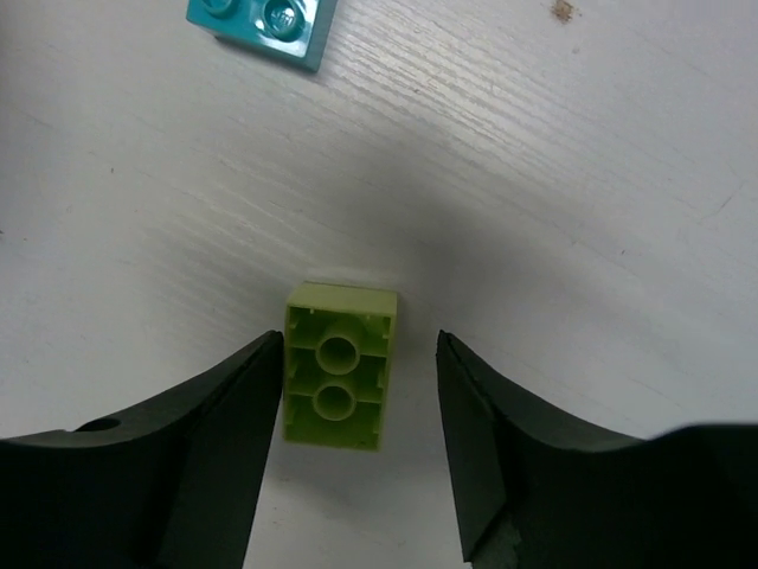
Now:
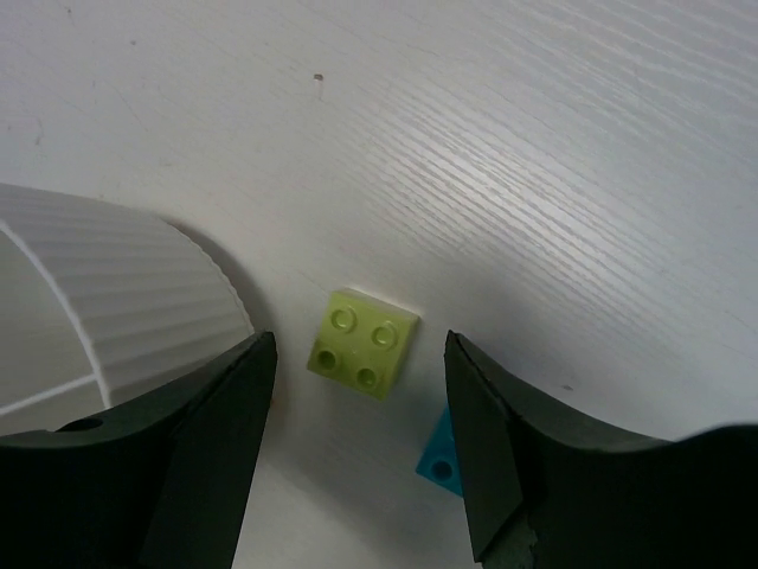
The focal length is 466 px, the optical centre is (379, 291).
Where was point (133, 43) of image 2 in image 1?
out of view
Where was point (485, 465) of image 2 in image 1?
on the gripper
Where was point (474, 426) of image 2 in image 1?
on the gripper
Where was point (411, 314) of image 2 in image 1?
moved
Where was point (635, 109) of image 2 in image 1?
out of view
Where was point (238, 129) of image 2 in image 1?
out of view
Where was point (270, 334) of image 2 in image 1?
on the gripper
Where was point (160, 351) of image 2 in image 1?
out of view
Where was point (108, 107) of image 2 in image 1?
out of view
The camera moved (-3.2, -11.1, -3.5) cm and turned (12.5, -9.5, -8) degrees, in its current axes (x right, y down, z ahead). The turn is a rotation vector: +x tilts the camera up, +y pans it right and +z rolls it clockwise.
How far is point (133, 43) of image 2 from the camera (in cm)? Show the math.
In image 1: out of view, so can't triangulate
Estimated depth ≈ 20.1 cm
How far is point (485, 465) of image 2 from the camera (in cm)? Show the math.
In image 1: it moves with the camera, so can't triangulate
Estimated depth ≈ 9.7 cm
